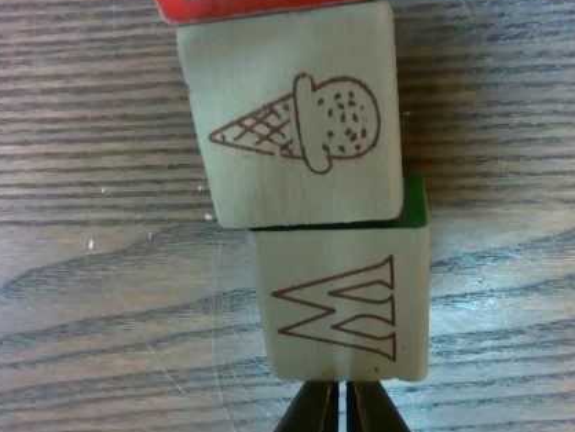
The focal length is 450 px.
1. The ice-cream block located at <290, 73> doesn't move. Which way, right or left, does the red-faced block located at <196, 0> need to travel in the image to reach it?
Right.
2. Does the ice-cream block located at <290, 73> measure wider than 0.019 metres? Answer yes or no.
Yes.
